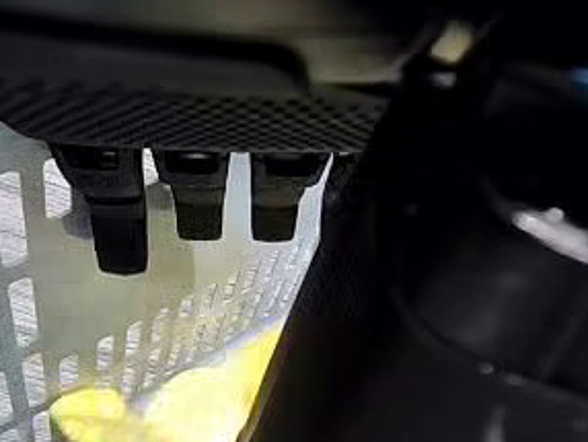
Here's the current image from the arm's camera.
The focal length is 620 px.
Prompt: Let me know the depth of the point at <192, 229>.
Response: About 177 millimetres.

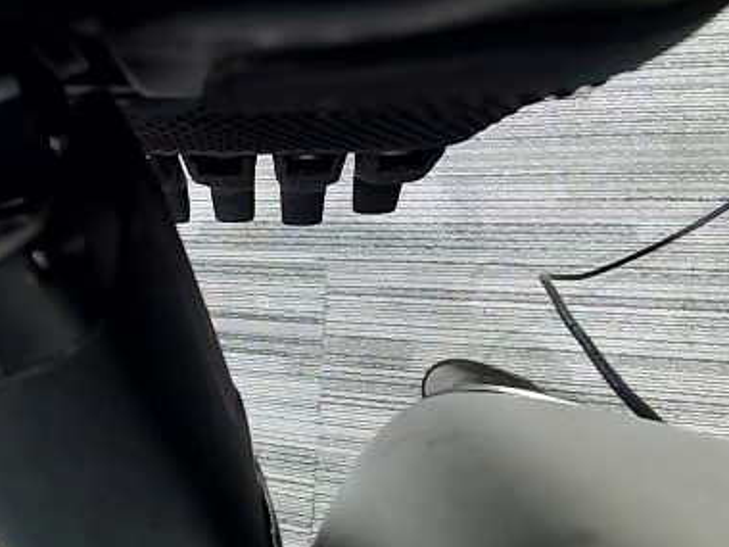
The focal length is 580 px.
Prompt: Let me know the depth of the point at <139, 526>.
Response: About 55 millimetres.

